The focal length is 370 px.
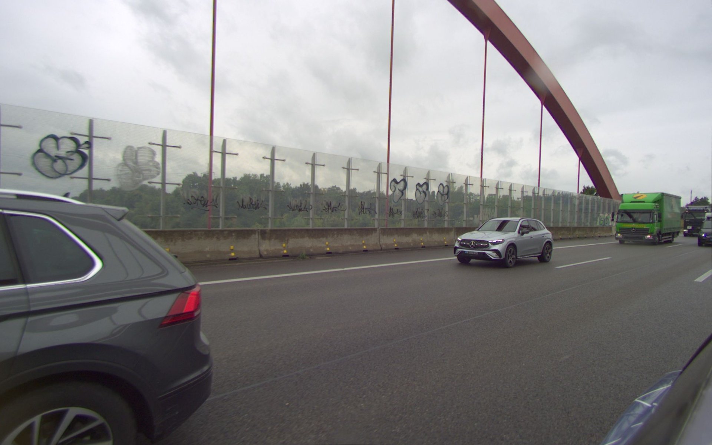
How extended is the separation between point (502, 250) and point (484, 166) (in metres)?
16.7

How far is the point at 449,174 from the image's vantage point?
22.1m

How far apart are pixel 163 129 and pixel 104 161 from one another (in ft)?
6.31

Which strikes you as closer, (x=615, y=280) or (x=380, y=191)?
(x=615, y=280)

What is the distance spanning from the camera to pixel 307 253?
1375cm

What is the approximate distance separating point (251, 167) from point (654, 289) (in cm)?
1240

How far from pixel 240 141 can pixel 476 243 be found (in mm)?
9116

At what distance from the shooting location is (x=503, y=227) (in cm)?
1408

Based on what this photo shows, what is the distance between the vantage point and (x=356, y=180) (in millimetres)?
17346

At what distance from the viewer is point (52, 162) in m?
10.2

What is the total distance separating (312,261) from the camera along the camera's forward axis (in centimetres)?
1259

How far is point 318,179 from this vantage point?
15.9 metres

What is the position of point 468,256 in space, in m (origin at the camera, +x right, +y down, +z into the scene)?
(4.03, 1.25, 12.67)

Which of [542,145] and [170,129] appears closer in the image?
[170,129]

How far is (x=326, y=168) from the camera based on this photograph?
16.3 m

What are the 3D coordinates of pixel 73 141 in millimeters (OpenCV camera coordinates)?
(-7906, -2093, 10502)

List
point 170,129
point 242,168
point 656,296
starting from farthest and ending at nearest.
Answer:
point 242,168 → point 170,129 → point 656,296

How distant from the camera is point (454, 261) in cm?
1326

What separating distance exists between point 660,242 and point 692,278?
20.8m

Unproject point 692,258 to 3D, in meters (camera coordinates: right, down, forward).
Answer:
(13.97, 1.60, 15.10)

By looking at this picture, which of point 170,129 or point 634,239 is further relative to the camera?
point 634,239

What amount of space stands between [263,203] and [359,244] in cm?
447

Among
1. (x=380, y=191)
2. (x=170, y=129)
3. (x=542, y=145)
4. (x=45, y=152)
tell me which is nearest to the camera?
(x=45, y=152)
